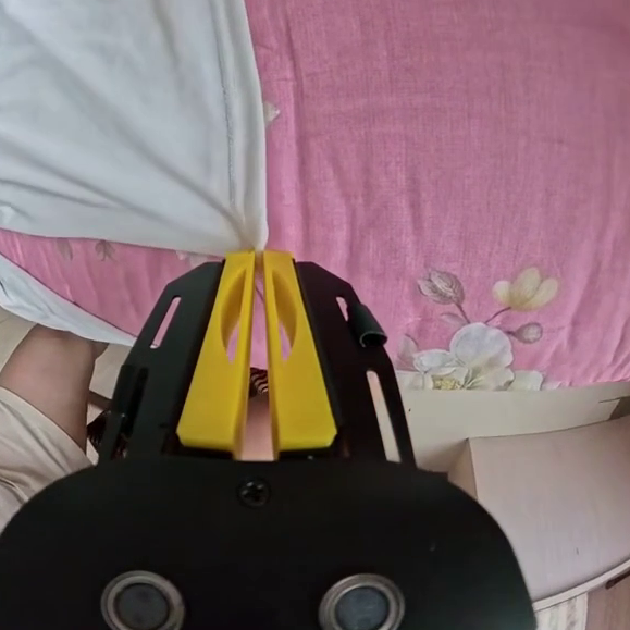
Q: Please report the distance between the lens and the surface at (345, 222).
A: Somewhere near 0.167 m.
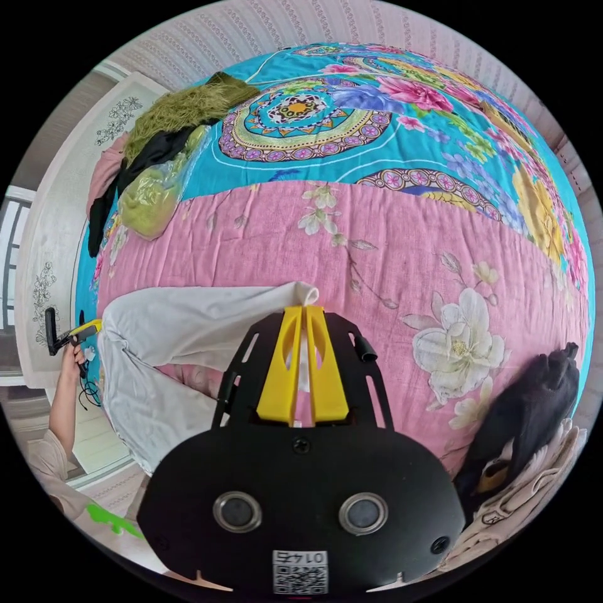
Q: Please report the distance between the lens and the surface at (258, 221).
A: Somewhere near 0.188 m.
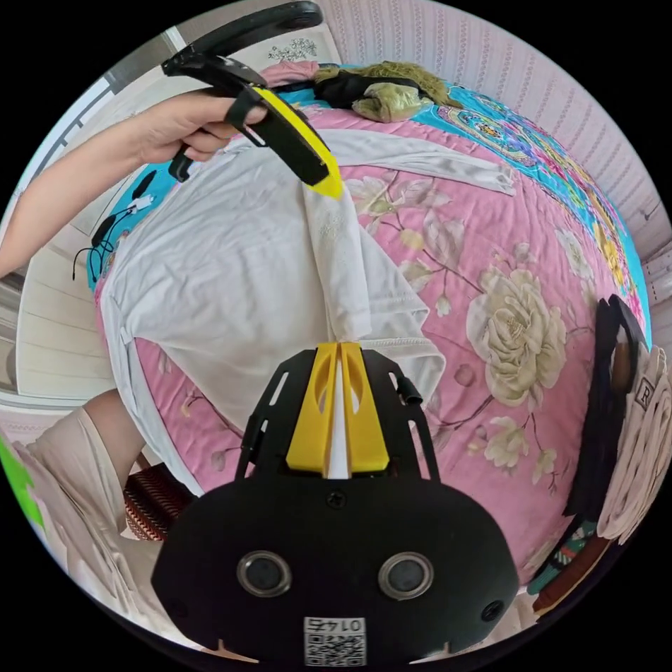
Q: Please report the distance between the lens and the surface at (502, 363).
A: Somewhere near 0.177 m.
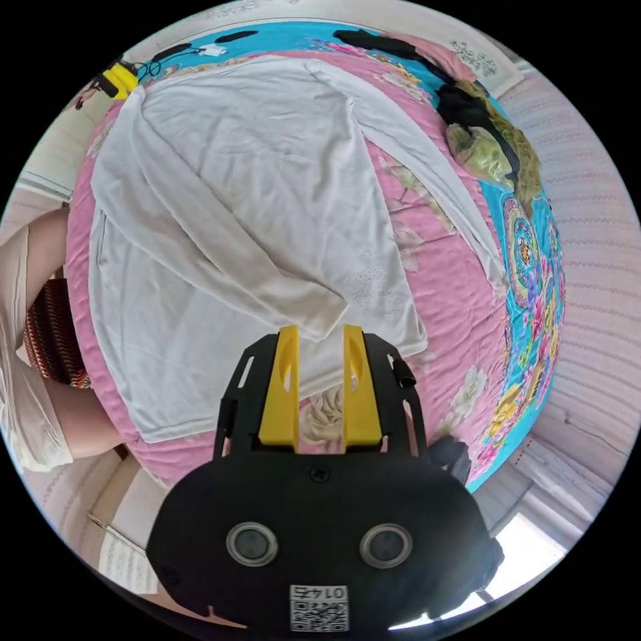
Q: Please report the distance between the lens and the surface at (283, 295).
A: Somewhere near 0.204 m.
